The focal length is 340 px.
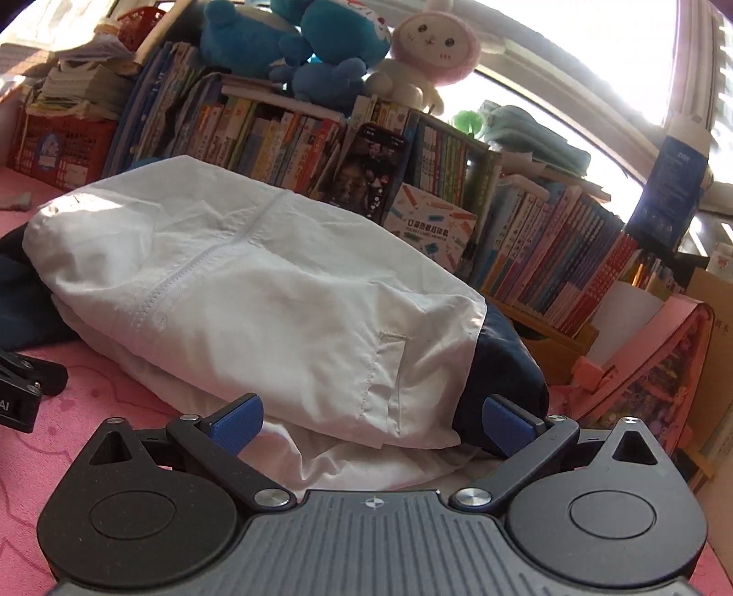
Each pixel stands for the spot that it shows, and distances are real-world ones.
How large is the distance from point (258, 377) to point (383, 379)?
69mm

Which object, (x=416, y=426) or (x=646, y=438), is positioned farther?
(x=416, y=426)

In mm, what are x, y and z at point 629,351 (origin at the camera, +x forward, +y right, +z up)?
(365, 339, -47)

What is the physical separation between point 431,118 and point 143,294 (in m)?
0.46

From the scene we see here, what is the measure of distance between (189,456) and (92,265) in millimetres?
177

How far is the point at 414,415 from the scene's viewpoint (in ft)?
0.61

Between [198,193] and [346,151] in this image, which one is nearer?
[198,193]

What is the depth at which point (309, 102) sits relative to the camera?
42.1 cm

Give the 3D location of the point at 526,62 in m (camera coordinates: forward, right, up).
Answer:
(0.483, 0.295, 0.493)

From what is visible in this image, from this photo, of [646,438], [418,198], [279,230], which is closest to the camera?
[646,438]

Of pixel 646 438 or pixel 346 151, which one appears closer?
pixel 646 438

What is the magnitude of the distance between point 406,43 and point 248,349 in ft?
1.78

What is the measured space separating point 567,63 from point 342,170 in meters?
0.53

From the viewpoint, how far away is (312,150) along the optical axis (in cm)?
41.5

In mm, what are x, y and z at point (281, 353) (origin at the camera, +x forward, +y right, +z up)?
(179, -50, -20)

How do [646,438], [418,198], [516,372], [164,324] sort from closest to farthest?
[646,438]
[164,324]
[516,372]
[418,198]

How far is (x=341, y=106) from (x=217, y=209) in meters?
0.30

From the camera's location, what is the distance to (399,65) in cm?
45.0

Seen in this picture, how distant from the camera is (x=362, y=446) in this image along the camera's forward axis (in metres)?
0.17

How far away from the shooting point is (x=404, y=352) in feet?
0.67

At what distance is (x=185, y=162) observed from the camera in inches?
10.58

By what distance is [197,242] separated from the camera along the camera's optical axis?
0.22 meters

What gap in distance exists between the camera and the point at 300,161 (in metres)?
0.44
